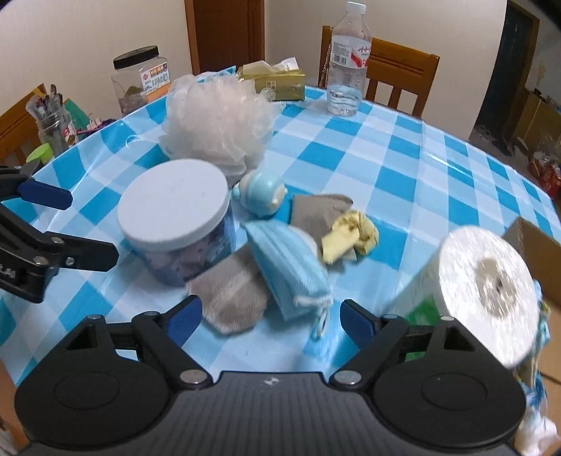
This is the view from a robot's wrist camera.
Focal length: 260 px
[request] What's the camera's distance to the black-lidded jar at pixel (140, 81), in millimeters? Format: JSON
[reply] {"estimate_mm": 372}
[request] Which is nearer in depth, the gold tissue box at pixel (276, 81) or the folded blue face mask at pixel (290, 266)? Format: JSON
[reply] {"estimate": "folded blue face mask"}
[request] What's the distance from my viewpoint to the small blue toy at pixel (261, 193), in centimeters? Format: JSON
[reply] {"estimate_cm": 25.3}
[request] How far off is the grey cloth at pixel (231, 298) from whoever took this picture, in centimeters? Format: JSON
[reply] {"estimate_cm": 20.1}
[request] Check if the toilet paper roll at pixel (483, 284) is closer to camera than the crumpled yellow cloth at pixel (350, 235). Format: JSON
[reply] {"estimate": true}
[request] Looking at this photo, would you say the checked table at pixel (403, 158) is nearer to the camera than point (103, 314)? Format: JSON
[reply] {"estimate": false}
